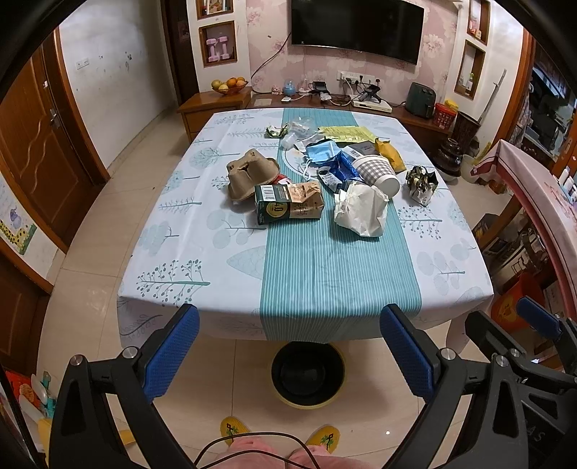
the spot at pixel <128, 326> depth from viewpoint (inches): 12
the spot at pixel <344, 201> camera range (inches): 12
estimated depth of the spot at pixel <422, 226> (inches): 13
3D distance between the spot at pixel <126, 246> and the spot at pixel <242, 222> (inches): 48
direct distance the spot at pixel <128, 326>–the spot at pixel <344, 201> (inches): 17
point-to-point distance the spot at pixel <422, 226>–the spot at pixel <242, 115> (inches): 23
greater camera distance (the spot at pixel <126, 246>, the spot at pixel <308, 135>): spot at pixel <126, 246>
